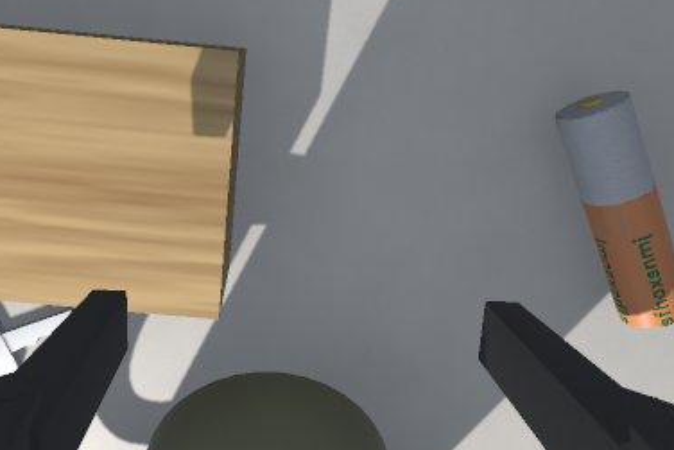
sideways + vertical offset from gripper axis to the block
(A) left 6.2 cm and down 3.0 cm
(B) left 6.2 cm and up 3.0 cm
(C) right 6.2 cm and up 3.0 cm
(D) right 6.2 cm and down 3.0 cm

(B)

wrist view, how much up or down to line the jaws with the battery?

up 1.6 cm

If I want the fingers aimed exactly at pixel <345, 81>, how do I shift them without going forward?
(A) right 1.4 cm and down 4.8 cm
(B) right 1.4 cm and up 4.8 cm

(B)

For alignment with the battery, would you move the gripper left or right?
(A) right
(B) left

(A)

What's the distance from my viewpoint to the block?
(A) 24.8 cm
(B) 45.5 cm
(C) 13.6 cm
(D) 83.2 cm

(C)

